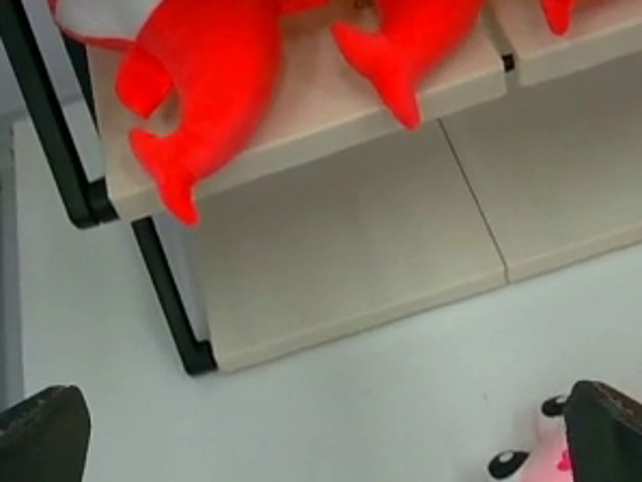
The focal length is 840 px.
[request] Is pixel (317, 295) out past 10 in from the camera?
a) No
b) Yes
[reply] b) Yes
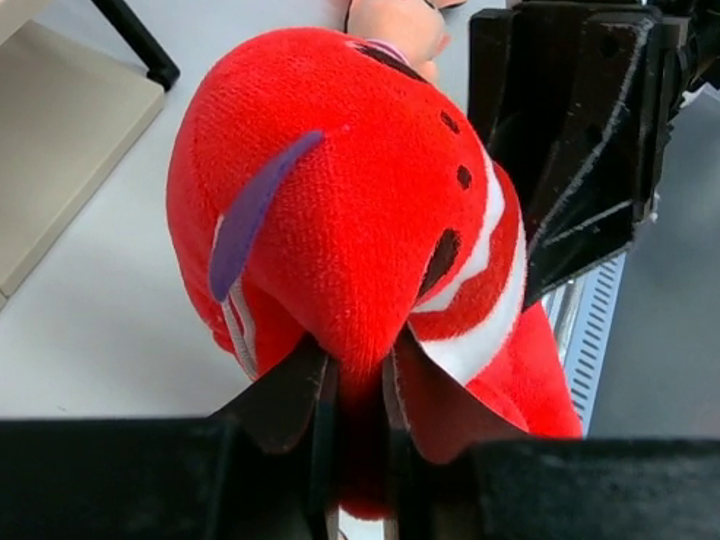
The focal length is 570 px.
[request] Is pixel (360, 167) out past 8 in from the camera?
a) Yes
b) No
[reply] b) No
